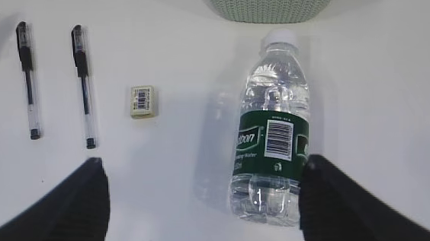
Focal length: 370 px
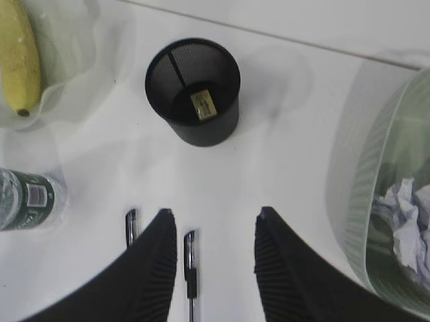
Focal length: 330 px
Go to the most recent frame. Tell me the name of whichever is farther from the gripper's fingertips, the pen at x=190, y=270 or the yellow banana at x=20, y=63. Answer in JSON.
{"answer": "yellow banana"}
